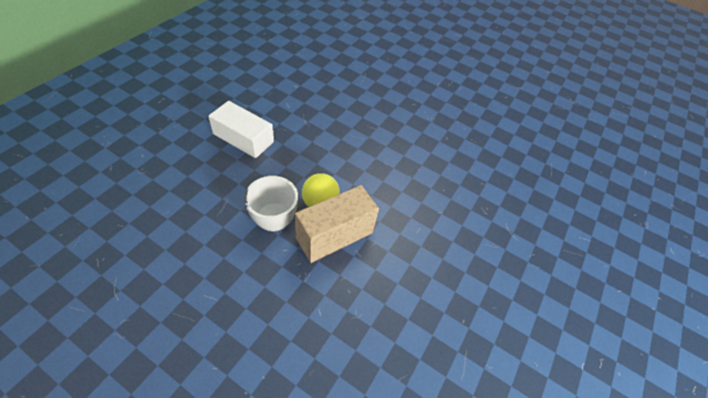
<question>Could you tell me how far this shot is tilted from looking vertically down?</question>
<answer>36°</answer>
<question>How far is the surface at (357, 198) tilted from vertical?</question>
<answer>90°</answer>
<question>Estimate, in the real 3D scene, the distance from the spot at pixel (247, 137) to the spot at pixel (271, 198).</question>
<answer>3 in</answer>
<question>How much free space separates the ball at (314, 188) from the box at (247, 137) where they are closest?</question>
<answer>3 in</answer>
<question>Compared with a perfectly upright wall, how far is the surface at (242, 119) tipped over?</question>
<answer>90°</answer>
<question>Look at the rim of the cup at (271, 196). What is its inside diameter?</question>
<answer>2 in</answer>
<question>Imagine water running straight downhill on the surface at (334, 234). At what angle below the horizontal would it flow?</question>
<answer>89°</answer>
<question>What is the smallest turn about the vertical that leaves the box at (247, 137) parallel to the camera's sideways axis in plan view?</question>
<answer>32°</answer>
